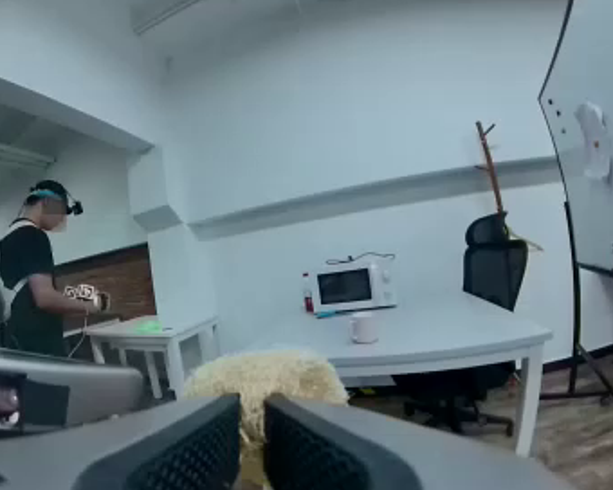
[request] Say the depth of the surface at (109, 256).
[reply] 235 cm
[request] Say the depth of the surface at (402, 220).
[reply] 180 cm
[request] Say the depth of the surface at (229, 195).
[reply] 192 cm
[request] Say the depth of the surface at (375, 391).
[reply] 183 cm
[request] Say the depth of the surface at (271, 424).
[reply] 10 cm
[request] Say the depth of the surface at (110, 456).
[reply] 4 cm
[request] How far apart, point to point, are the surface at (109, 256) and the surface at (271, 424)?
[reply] 303 cm
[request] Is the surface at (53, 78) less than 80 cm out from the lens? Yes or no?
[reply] no
